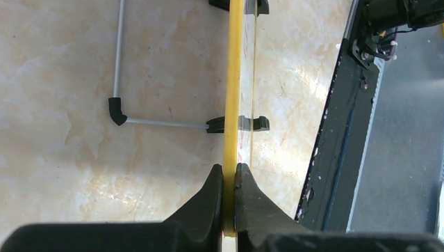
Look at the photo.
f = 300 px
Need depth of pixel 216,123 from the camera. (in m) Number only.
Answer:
0.334
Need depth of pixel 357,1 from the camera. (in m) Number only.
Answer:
0.531
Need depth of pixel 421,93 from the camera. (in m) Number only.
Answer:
0.678
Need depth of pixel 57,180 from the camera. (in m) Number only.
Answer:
0.249
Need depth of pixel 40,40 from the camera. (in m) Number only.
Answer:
0.247
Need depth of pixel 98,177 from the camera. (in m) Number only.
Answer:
0.268
